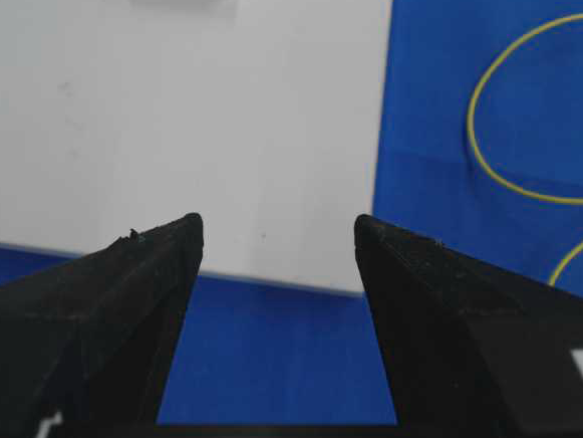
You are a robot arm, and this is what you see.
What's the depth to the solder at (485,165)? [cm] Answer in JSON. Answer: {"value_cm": 31.8}
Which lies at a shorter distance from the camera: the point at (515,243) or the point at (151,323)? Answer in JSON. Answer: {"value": "point at (151,323)"}
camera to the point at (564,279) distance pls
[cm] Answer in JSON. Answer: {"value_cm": 31.1}
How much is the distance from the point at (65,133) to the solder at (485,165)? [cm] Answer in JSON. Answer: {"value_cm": 20.5}
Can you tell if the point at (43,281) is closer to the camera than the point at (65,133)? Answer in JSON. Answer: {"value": true}
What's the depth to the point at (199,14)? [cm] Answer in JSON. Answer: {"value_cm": 32.7}
